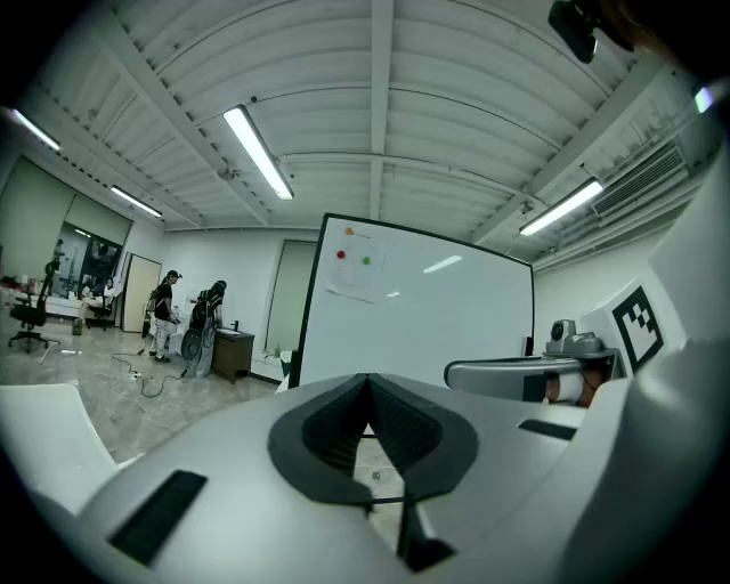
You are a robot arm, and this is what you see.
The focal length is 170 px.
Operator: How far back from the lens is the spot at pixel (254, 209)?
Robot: 231.5cm
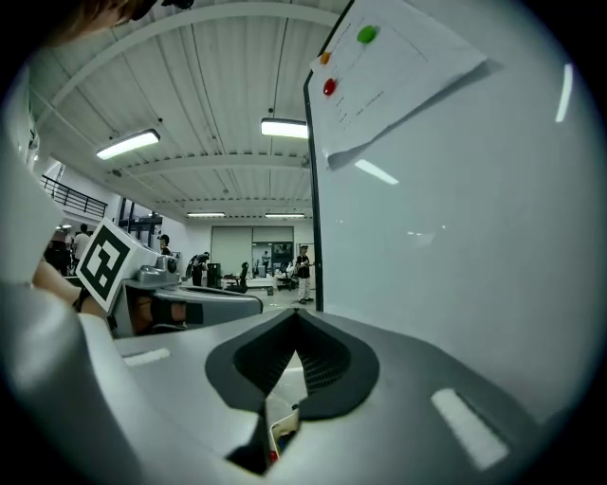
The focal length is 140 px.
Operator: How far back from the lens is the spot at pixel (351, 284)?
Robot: 14.3cm
